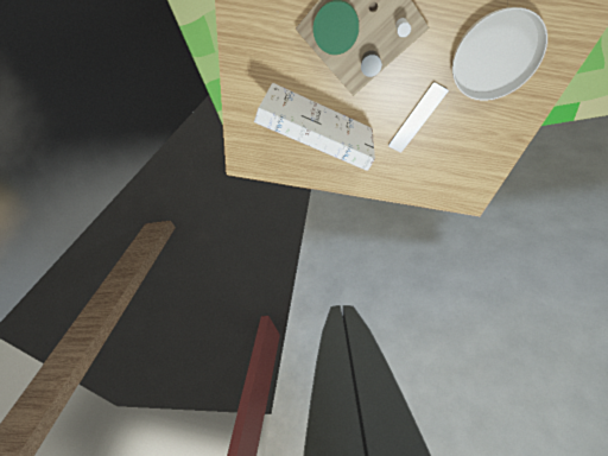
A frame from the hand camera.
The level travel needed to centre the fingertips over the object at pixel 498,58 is 16.8 cm.
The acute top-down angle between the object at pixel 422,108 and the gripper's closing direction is 64 deg.
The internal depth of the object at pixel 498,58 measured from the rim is 1.4 cm.
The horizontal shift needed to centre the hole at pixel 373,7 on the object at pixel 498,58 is 15.4 cm.
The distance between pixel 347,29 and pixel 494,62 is 18.2 cm.
